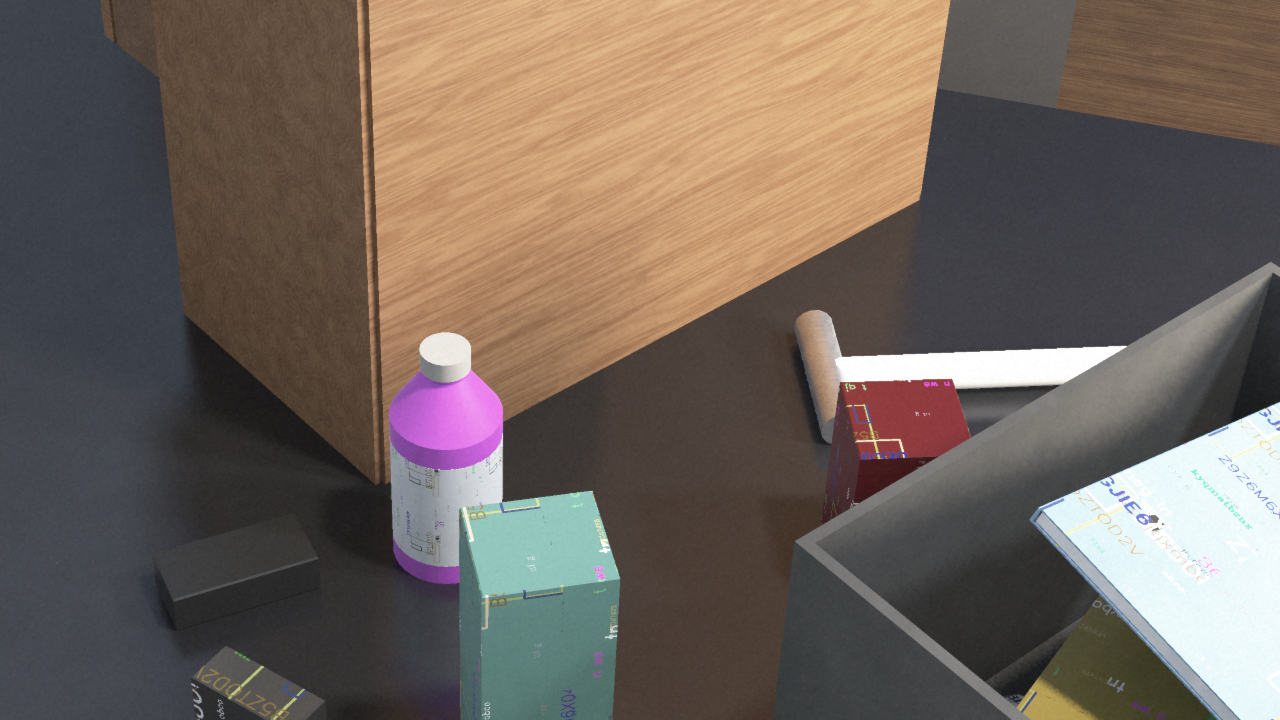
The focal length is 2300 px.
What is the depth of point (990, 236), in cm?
171.9
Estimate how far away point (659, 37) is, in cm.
143.8
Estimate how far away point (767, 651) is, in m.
1.39
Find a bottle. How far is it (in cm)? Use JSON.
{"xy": [442, 456], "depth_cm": 135.0}
